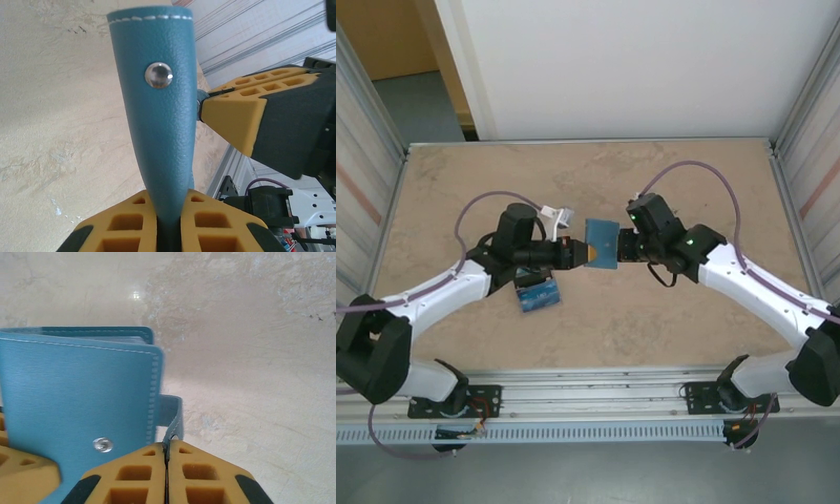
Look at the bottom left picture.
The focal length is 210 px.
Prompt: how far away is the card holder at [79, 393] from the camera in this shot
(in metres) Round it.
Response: 0.09 m

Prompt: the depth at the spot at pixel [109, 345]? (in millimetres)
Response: 86 mm

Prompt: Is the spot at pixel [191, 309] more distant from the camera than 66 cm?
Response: no

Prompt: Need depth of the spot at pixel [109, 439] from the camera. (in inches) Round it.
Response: 4 in

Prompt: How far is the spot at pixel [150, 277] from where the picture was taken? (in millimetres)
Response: 335 mm

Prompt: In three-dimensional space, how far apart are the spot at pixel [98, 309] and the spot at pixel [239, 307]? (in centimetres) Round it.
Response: 23 cm

